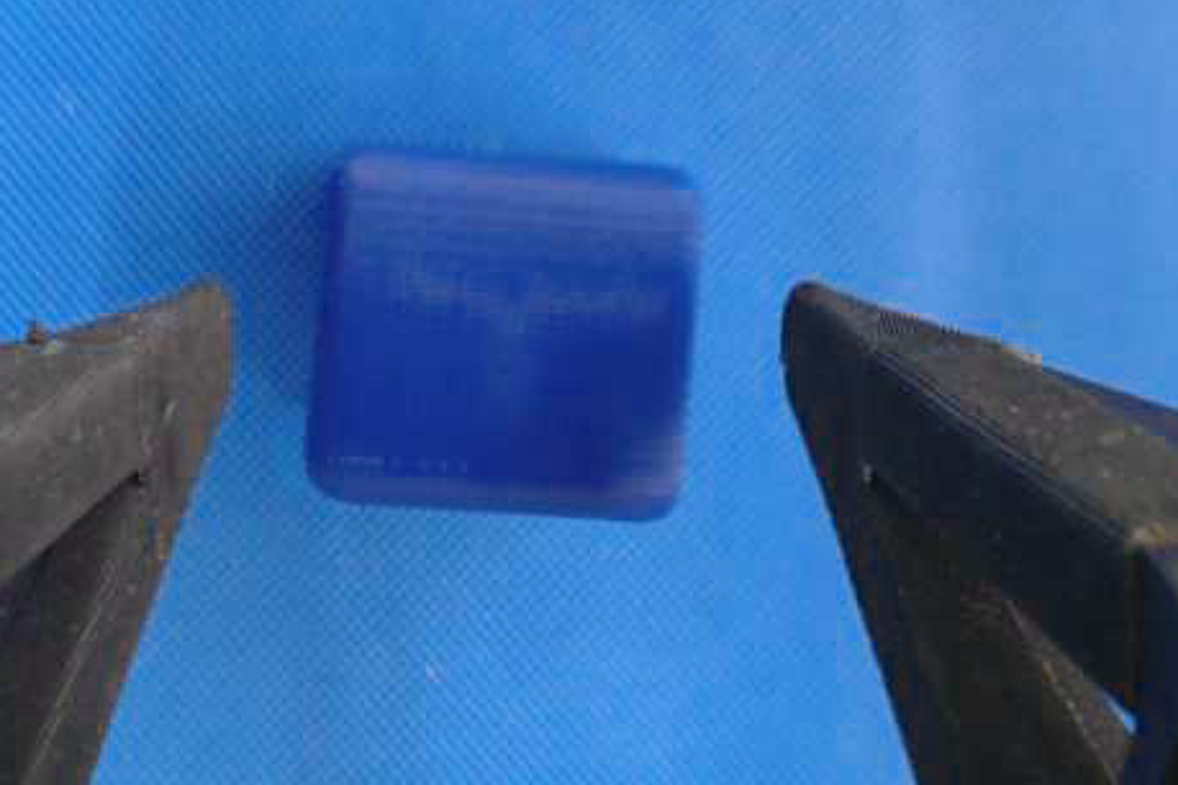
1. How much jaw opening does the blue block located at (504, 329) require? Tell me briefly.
Something like 1.6 in.
